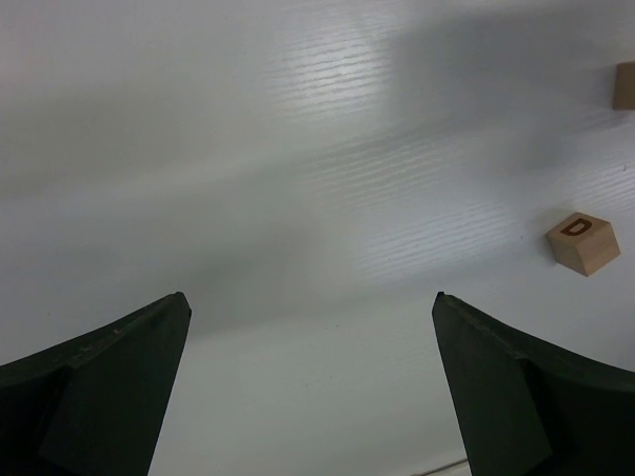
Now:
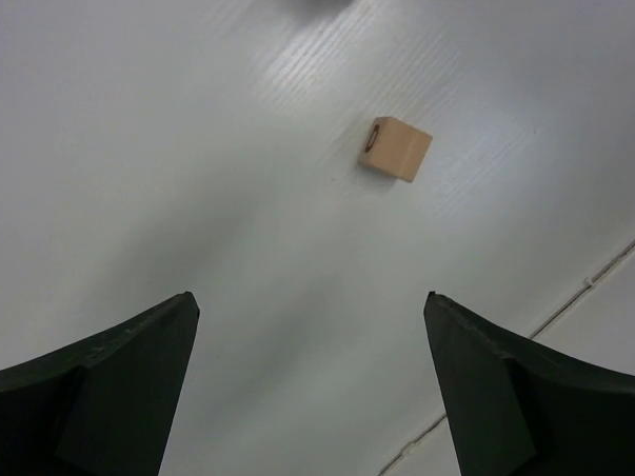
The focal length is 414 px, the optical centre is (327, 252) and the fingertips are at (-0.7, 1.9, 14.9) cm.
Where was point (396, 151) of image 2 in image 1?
[599, 247]
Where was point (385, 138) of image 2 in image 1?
[598, 235]
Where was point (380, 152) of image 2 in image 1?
[587, 242]
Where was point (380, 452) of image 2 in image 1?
[381, 471]
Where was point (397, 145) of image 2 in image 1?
[600, 244]
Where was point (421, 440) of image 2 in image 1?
out of view
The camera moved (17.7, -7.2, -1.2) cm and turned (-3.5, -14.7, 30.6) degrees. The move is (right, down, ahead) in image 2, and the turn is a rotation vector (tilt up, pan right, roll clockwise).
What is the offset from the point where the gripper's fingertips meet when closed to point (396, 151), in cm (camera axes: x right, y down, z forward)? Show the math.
Same point in image 1: (599, 247)
Lens distortion: small
Corrected for the turn = (599, 247) rotated by (3.5, 14.7, -30.6) degrees = (724, 13)
Disparity in x = 724 − 396 = 328 px
Pixels from centre = 724 − 327 = 397 px
Depth = (focal length × move right − pixels from centre × move ahead) / disparity = (414 × 17.7 − 397 × (-1.2)) / 328 = (7327.8 − (-476.4)) / 328 = 7804.2 / 328 = 23.8 cm
Right of the camera = (x − centre x) × depth / focal length = (396 − 327) × 23.8 / 414 = 4.0 cm
Down from the camera = (y − centre y) × depth / focal length = (151 − 252) × 23.8 / 414 = -5.8 cm
From the fingertips = (right, down, depth) − fingertips = (4.0, -5.8, 23.8) − (-0.7, 1.9, 14.9) = (4.7, -7.7, 8.9) cm
Between the fingers? no
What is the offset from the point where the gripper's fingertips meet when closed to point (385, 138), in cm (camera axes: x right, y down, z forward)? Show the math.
Same point in image 1: (598, 235)
Lens distortion: small
Corrected for the turn = (598, 235) rotated by (3.5, 14.7, -30.6) degrees = (715, 1)
Disparity in x = 715 − 385 = 330 px
Pixels from centre = 715 − 327 = 388 px
Depth = (focal length × move right − pixels from centre × move ahead) / disparity = (414 × 17.7 − 388 × (-1.2)) / 330 = (7327.8 − (-465.6)) / 330 = 7793.4 / 330 = 23.6 cm
Right of the camera = (x − centre x) × depth / focal length = (385 − 327) × 23.6 / 414 = 3.3 cm
Down from the camera = (y − centre y) × depth / focal length = (138 − 252) × 23.6 / 414 = -6.5 cm
From the fingertips = (right, down, depth) − fingertips = (3.3, -6.5, 23.6) − (-0.7, 1.9, 14.9) = (4.0, -8.4, 8.7) cm
Between the fingers? no
